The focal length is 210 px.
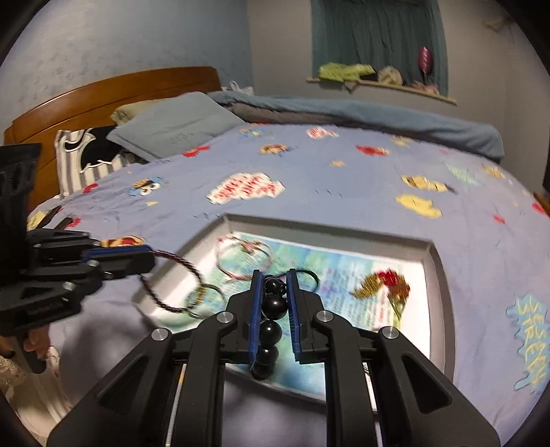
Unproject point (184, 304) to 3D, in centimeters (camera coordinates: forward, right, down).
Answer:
(20.9, -9.7, 8.7)

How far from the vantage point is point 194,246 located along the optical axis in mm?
265

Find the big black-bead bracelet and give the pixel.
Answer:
[272, 330]

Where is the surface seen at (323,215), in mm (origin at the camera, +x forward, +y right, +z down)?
(337, 84, -16)

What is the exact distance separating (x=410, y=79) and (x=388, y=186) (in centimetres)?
256.0

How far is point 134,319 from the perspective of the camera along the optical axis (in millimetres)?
191

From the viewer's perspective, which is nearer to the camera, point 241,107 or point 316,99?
point 316,99

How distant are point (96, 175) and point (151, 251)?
2.896 feet

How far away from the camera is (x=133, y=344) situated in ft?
0.540

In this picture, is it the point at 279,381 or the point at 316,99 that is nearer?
the point at 279,381

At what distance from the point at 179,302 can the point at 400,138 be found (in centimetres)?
104.8

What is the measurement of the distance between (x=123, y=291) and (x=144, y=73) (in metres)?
1.445

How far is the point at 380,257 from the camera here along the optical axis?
0.236m

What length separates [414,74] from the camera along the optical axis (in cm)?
162.5

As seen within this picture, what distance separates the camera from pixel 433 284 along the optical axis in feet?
0.557

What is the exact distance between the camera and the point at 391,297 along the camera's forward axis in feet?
0.612

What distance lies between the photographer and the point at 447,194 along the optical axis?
36.1 cm

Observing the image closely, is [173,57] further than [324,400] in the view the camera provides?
Yes
